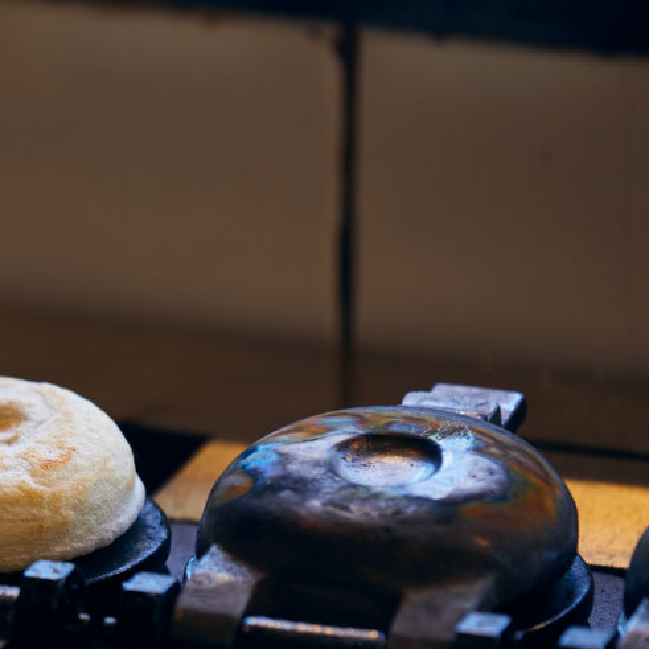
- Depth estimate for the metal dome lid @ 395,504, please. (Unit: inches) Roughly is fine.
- roughly 22 inches
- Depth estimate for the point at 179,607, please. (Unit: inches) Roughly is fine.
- roughly 22 inches
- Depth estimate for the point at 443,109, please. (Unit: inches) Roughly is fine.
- roughly 33 inches
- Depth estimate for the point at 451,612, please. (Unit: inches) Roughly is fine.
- roughly 22 inches
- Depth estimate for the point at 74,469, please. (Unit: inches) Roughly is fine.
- roughly 25 inches
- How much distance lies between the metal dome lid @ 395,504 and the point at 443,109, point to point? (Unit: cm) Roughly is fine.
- roughly 30 centimeters
